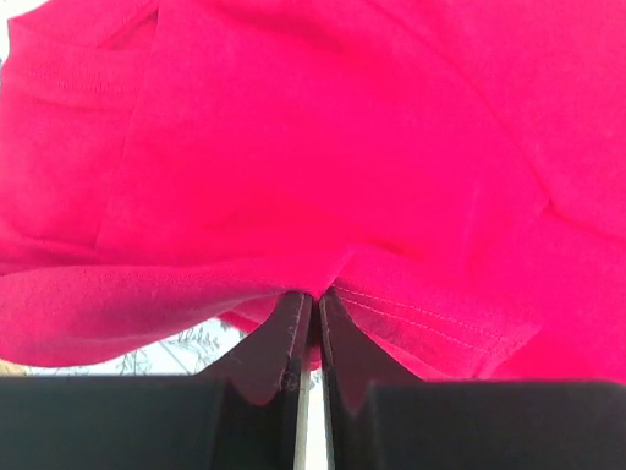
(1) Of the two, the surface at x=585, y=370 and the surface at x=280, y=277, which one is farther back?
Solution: the surface at x=585, y=370
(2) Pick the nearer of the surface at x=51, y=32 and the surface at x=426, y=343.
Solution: the surface at x=426, y=343
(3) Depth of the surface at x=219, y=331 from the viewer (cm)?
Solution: 25.6 centimetres
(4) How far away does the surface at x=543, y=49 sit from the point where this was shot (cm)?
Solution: 22.0 centimetres
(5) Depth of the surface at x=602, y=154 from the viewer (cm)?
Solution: 22.8 centimetres
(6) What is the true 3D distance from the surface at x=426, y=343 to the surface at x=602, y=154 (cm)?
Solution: 14.2 centimetres
